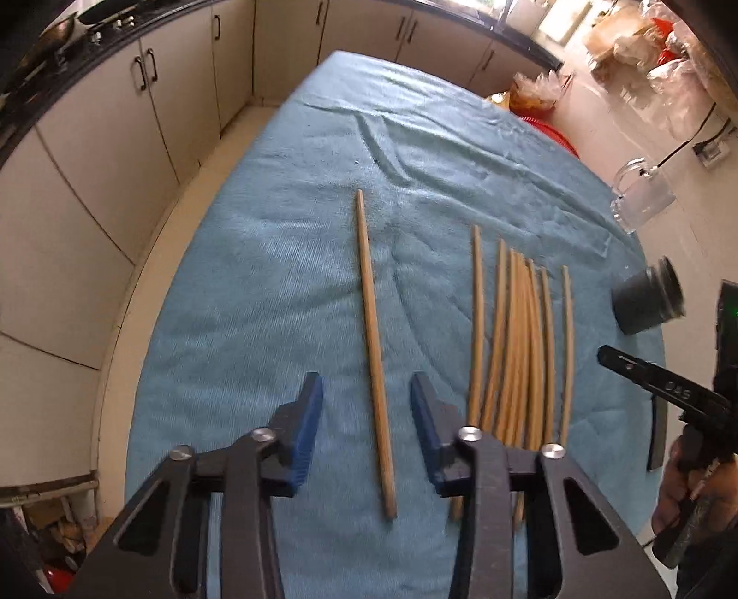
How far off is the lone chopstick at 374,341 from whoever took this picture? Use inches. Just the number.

7.0

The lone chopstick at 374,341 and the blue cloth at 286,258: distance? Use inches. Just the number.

3.2

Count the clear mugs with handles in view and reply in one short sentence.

There is one clear mug.

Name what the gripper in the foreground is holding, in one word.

Nothing

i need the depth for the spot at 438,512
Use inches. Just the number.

5.9

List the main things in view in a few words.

Wooden sticks, blue cloth, dark cup, clear mug, cabinets, plastic bags, gripper, hand

